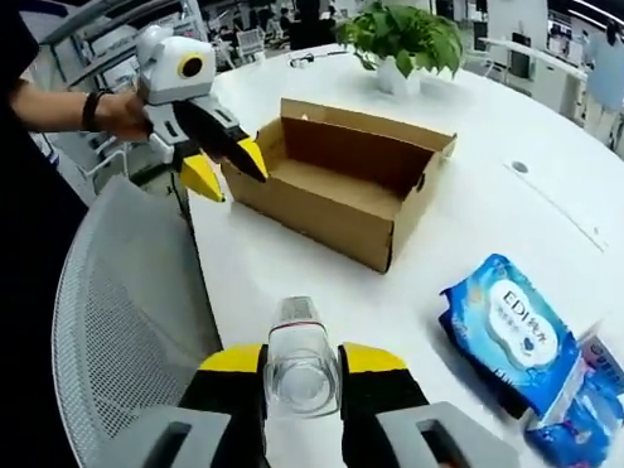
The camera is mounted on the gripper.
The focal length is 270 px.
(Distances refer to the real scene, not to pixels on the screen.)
[INFO] the point at (208, 289) → the point at (494, 275) length: 352 mm
[INFO] deeper object, the point at (416, 290) vs the point at (324, 112): The point at (324, 112)
[INFO] the point at (252, 119) camera range: 707 mm
[INFO] the point at (494, 275) distance from lens: 236 mm
[INFO] distance between the point at (484, 360) and the point at (237, 144): 310 mm
